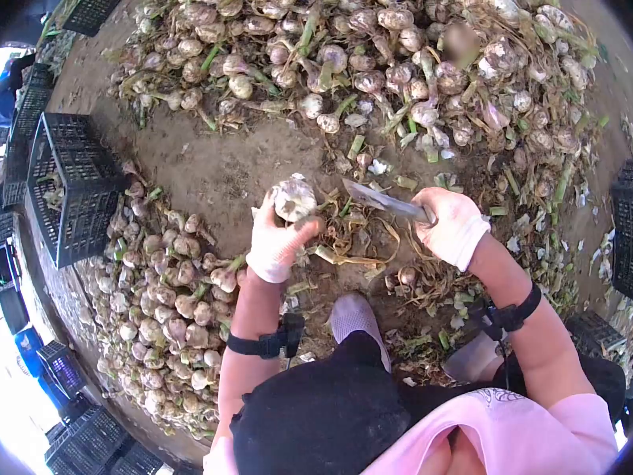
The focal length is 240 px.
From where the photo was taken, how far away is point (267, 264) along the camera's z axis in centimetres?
28.9

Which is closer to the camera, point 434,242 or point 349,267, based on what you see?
point 434,242

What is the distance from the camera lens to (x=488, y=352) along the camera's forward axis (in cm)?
36.7

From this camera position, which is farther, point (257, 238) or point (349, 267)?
point (349, 267)

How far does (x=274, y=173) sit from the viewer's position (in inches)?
18.22

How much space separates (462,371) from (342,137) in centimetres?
57.5

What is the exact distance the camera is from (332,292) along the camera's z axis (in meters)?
0.49

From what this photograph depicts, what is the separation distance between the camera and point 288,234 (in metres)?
0.28

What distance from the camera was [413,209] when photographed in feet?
0.90

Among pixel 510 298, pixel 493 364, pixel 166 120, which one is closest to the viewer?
pixel 510 298

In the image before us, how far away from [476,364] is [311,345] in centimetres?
38.4

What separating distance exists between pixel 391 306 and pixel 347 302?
0.315 feet

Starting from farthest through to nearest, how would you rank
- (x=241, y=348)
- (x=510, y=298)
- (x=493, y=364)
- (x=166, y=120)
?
1. (x=166, y=120)
2. (x=493, y=364)
3. (x=241, y=348)
4. (x=510, y=298)

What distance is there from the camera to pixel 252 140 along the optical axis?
45.4cm

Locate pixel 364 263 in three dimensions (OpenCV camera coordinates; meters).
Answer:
(0.091, 0.049, 0.454)

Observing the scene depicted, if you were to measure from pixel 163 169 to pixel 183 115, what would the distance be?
0.476 feet

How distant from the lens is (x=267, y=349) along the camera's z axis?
0.996ft

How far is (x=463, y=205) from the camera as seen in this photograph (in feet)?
0.81

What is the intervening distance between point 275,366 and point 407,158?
1.384ft

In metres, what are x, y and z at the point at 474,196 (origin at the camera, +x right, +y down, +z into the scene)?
(0.310, -0.081, 0.398)

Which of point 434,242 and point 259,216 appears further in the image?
point 259,216

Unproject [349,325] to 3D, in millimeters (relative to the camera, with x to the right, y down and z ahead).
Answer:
(64, 172, 450)

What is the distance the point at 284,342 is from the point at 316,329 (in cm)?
19.1
